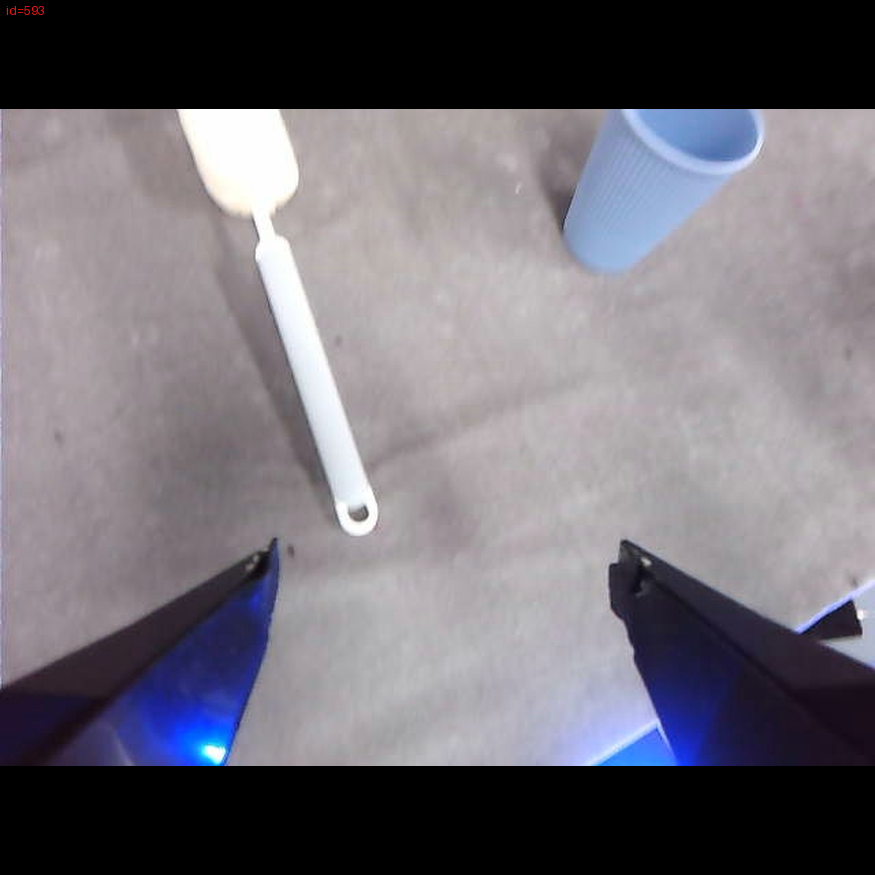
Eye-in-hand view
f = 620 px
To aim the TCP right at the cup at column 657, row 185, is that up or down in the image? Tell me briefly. Move up in the image.
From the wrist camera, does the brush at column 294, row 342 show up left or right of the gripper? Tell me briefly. From what I can see, left.
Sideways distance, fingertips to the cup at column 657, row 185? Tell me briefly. That's 4.4 inches to the right.
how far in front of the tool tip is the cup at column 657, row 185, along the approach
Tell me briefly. 9.6 inches from the fingertips.
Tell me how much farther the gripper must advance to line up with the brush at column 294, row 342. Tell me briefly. 8.1 inches from the fingertips.
